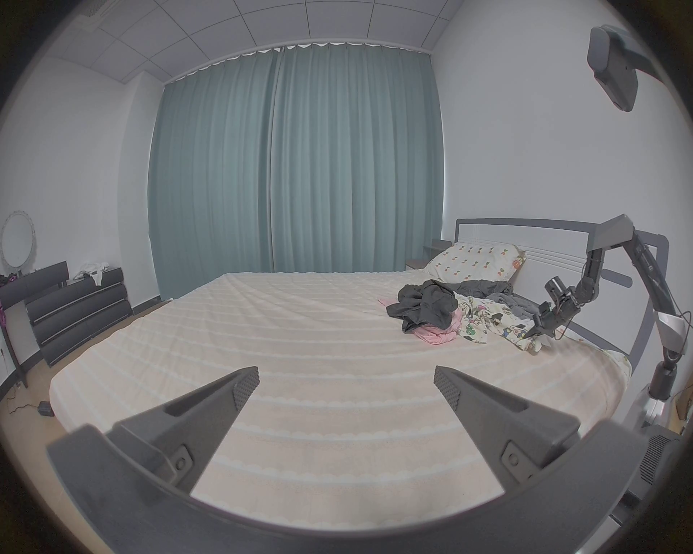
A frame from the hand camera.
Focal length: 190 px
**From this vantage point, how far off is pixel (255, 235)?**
1.64 metres.

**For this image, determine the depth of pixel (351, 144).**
1.49 metres.

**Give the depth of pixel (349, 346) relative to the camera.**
0.54 metres.

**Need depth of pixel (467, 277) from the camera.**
0.96 metres.

